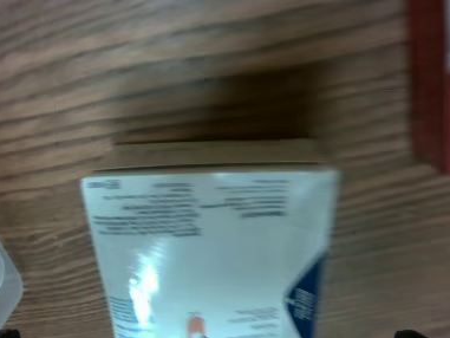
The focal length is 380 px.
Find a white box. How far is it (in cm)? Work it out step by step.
Position in the image: (210, 231)
Edges: (100, 272), (319, 272)
Size in pixels = 319 - 100 = 219 px
Actual size: about 7.7 cm
Depth = focal length * actual size / size in pixels = 380 * 7.7 / 219 = 13.4 cm
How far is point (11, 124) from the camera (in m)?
0.154
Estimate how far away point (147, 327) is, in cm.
14.4
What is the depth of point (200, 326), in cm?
14.6
